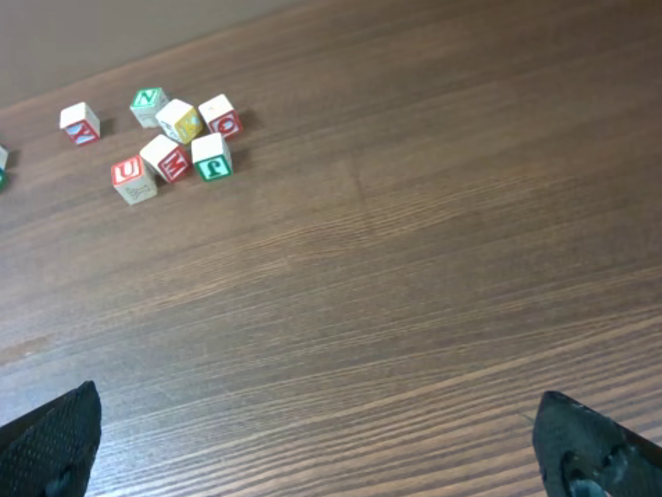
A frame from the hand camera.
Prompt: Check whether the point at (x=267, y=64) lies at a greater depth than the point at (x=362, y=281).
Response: Yes.

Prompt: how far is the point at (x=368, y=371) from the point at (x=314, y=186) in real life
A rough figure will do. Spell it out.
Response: One hundred seventy-six millimetres.

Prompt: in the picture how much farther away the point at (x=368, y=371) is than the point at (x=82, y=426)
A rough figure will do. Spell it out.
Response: Two hundred twenty-seven millimetres.

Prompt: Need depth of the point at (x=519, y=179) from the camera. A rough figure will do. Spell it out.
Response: Three hundred seventy-six millimetres.

